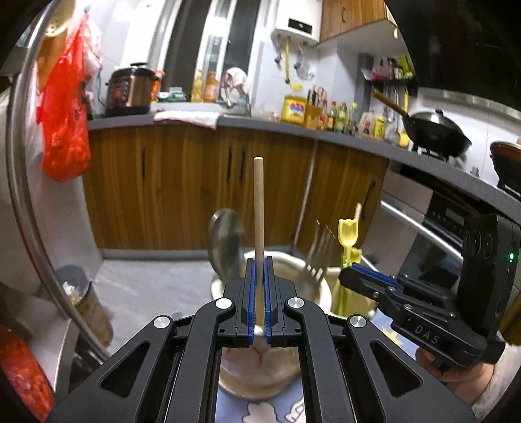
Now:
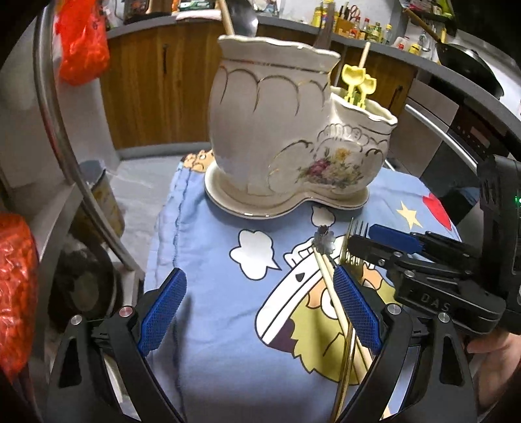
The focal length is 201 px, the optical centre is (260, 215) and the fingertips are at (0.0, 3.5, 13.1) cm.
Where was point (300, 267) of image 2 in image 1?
[297, 421]
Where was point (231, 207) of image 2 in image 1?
[238, 393]
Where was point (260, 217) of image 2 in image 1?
[261, 397]
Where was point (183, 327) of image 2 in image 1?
out of view
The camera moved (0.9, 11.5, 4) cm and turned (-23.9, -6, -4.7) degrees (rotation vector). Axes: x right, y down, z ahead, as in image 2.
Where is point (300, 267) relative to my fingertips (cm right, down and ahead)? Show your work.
Match in image 1: (297, 421)
Lens distortion: too large to triangulate
Estimated depth ≈ 16.4 cm
Right of the camera ≈ 3.3 cm
Down from the camera ≈ 4.4 cm
From the fingertips = (right, down, depth) - fingertips = (3.3, 4.4, 16.4) - (0.0, 3.5, 13.1) = (3.3, 0.9, 3.3) cm
Between the fingers? no
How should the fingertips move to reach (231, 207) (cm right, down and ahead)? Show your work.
Match in image 1: (238, 393)
Lens distortion: too large to triangulate
Estimated depth ≈ 16.8 cm
Right of the camera = (x - centre x) × depth / focal length = (231 - 260) × 16.8 / 201 = -2.4 cm
Down from the camera = (y - centre y) × depth / focal length = (207 - 215) × 16.8 / 201 = -0.7 cm
From the fingertips = (right, down, depth) - fingertips = (-2.4, -0.7, 16.8) - (0.0, 3.5, 13.1) = (-2.4, -4.2, 3.7) cm
Between the fingers? no
